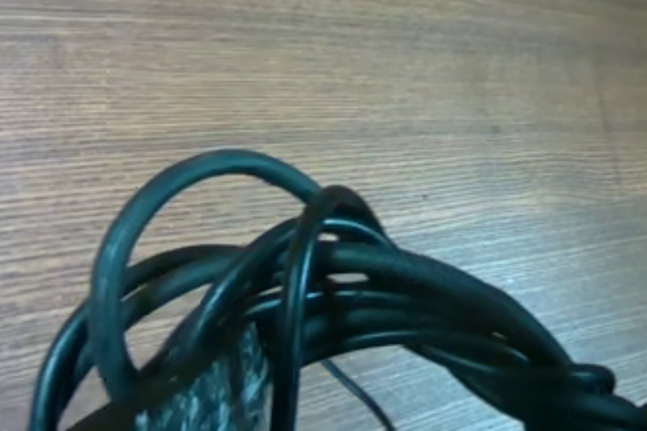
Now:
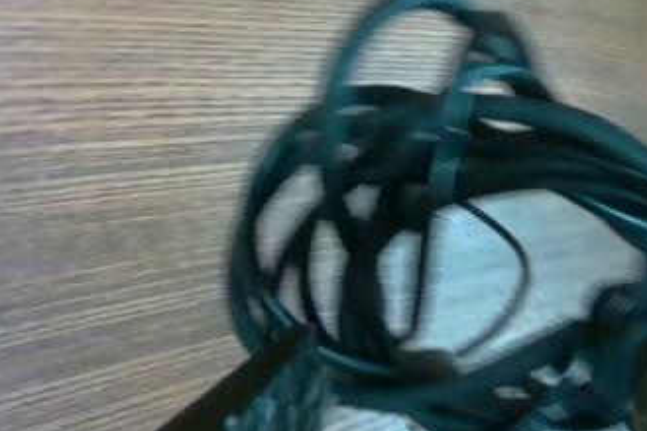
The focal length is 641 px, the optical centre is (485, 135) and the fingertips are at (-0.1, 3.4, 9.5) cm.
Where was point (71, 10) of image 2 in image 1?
[37, 189]
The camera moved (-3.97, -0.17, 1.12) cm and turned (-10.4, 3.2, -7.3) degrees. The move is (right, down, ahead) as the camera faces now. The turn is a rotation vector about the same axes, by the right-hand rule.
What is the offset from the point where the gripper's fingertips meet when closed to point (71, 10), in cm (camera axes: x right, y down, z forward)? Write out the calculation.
Match in image 1: (37, 189)
Lens distortion: small
Without the rotation = (37, 189) rotated by (10.4, -3.2, 7.3) degrees = (-19, 9)
Parallax in x = -19 − 71 = -90 px
Pixels from centre = -19 − 485 = -504 px
Depth = (focal length × move right − pixels from centre × move ahead) ÷ parallax = (641 × (-3.97) − (-504) × 1.12) ÷ (-90) = (-2544.77 − (-564.48)) ÷ (-90) = -1980.29 ÷ (-90) = 22.0 cm
Right of the camera ≈ -14.4 cm
Down from the camera ≈ -4.3 cm
From the fingertips = (right, down, depth) − fingertips = (-14.4, -4.3, 22.0) − (-0.1, 3.4, 9.5) = (-14.3, -7.7, 12.5) cm
Between the fingers? no
